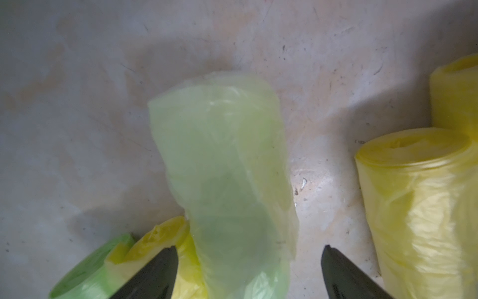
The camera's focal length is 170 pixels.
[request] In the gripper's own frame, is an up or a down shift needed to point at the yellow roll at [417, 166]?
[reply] Up
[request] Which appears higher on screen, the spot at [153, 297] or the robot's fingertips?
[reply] The robot's fingertips
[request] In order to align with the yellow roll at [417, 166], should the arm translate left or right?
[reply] Right
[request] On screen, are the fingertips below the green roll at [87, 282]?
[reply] No
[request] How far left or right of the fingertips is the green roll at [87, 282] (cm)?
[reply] 9.4 centimeters to the left
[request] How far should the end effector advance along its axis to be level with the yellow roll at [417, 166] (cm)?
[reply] Around 1.2 centimeters
